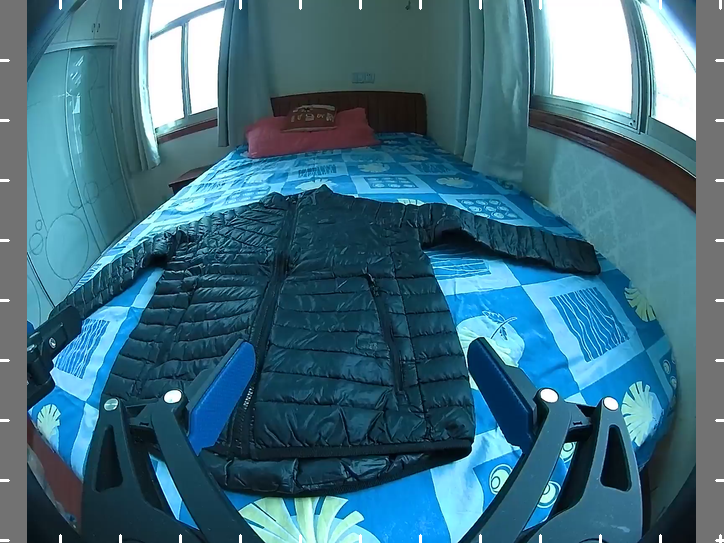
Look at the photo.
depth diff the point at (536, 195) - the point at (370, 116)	-922 mm
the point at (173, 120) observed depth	1551 mm
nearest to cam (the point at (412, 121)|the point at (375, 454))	the point at (375, 454)
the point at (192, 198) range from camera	840 mm
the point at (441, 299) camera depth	369 mm
